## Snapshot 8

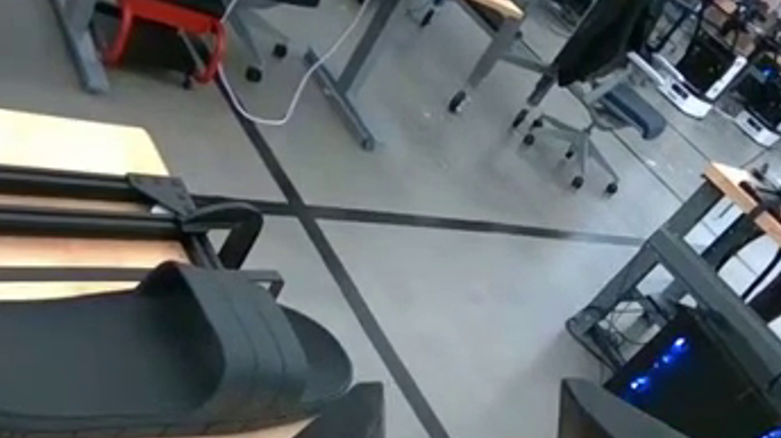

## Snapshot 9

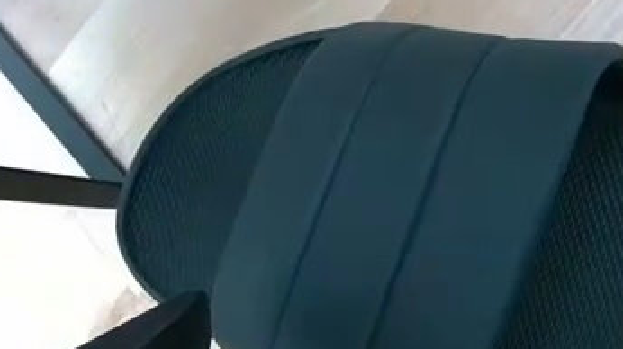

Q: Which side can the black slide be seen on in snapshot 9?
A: Right.
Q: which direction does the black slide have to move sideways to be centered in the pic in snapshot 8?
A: Right.
